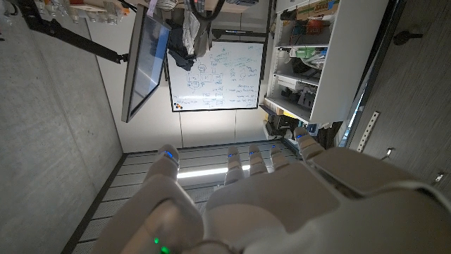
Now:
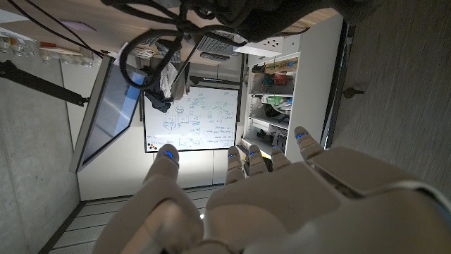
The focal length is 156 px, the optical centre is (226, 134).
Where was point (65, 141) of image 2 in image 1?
[104, 101]
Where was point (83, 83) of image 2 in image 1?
[112, 43]
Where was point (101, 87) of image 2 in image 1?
[139, 40]
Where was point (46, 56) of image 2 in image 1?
[74, 15]
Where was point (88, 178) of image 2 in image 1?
[127, 134]
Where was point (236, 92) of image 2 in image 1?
[261, 45]
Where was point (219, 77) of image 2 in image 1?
[242, 28]
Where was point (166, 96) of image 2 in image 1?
[189, 52]
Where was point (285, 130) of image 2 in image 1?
[314, 87]
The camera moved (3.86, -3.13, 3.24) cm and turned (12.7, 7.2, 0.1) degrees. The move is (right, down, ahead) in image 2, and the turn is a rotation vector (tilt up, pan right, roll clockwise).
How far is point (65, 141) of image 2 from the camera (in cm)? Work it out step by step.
In image 1: (104, 101)
Lens distortion: small
Corrected for the turn = (104, 101) rotated by (-12.7, -7.2, -0.1) degrees = (72, 135)
Disparity in x = 72 - 65 = 7 px, too small to triangulate
Depth by eye ≈ 175.9 cm
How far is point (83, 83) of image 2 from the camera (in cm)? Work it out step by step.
In image 1: (112, 43)
Lens distortion: small, but non-square pixels can throw off triangulation
Depth by eye ≈ 175.6 cm
